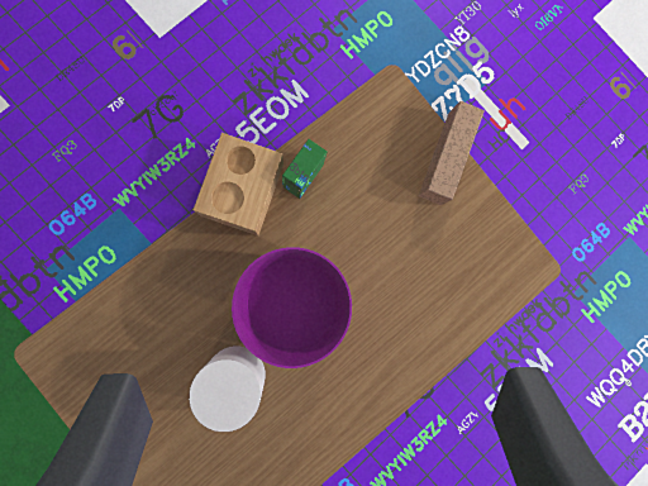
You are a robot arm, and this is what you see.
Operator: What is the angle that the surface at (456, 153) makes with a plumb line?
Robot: about 90°
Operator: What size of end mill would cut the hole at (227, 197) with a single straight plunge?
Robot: about 3.1 centimeters
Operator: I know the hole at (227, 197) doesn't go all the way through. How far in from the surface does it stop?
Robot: about 0.6 centimeters
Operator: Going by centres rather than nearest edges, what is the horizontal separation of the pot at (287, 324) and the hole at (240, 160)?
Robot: about 14.6 centimeters
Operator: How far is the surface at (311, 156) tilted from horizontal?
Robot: about 1°
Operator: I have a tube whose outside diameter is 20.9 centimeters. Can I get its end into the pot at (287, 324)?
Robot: no
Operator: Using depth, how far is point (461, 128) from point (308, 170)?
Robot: about 16.4 centimeters
